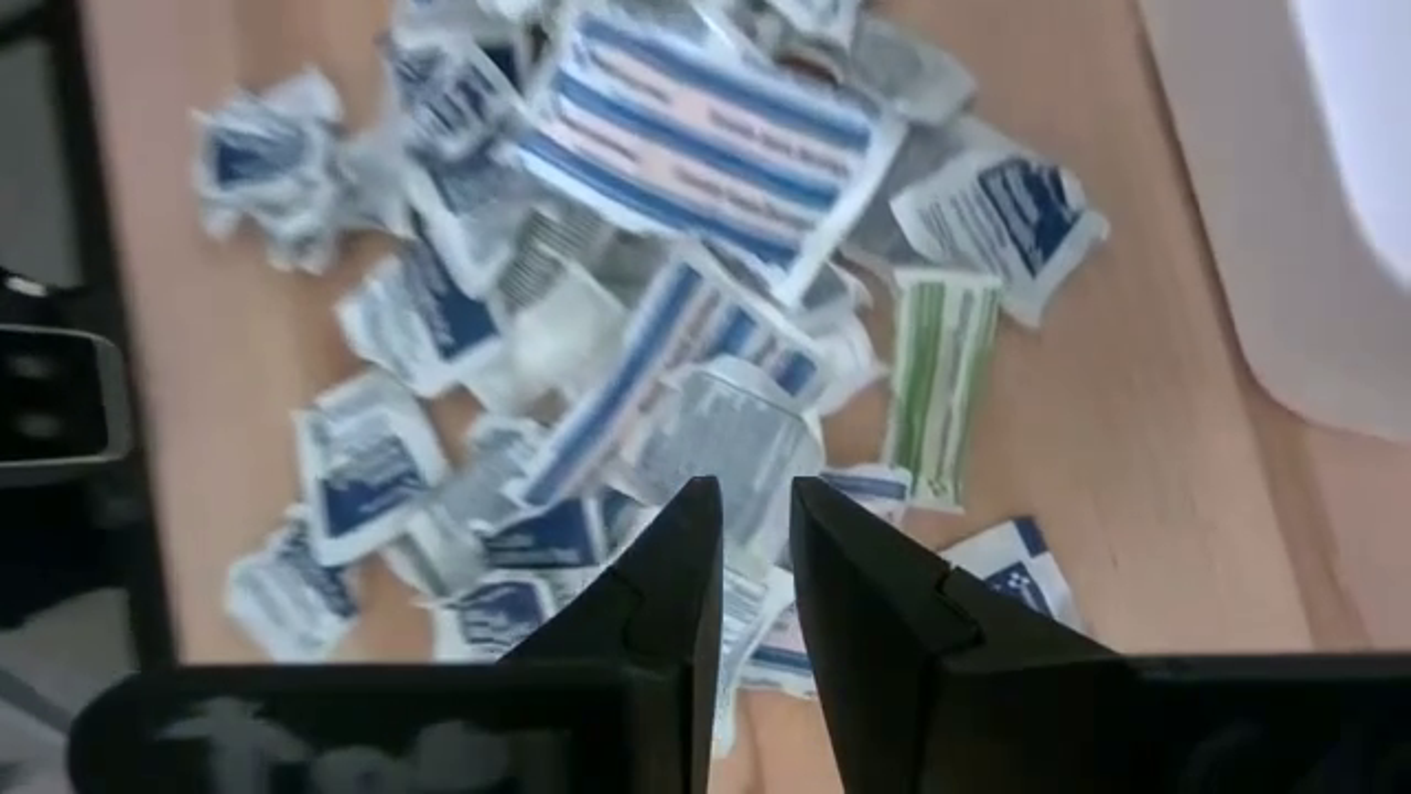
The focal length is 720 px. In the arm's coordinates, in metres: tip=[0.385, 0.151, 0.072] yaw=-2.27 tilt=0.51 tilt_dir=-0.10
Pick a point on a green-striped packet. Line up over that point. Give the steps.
Green-striped packet: pixel (938, 382)
Spot straight below the gripper: (839, 484)
Offset right in the picture: about 0.026 m
Offset up in the picture: about 0.025 m
Picture right, in the arm's axes = (cos(yaw), sin(yaw)) = (cos(-2.27), sin(-2.27)) = (-0.644, -0.765)
Picture up, in the arm's axes = (-sin(yaw), cos(yaw)) = (0.765, -0.644)
Move = offset right * picture right + offset up * picture up = 0.026 * (-0.644, -0.765) + 0.025 * (0.765, -0.644) = (0.002, -0.036) m
Target = tip + move = (0.385, 0.151) + (0.002, -0.036) = (0.387, 0.115) m
Distance to move = sqrt(0.002^2 + (-0.036)^2) = 0.036 m
Already lined up (within 0.02 m)? 0.036 >= 0.02, so no
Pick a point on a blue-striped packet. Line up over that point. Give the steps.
Blue-striped packet: pixel (706, 137)
Spot straight below the gripper: (839, 484)
Offset right in the picture: about -0.028 m
Offset up in the picture: about 0.086 m
Picture right, in the arm's axes = (cos(yaw), sin(yaw)) = (cos(-2.27), sin(-2.27)) = (-0.644, -0.765)
Picture up, in the arm's axes = (-sin(yaw), cos(yaw)) = (0.765, -0.644)
Move = offset right * picture right + offset up * picture up = -0.028 * (-0.644, -0.765) + 0.086 * (0.765, -0.644) = (0.084, -0.034) m
Target = tip + move = (0.385, 0.151) + (0.084, -0.034) = (0.469, 0.117) m
Distance to move = sqrt(0.084^2 + (-0.034)^2) = 0.091 m
Already lined up (within 0.02 m)? 0.091 >= 0.02, so no
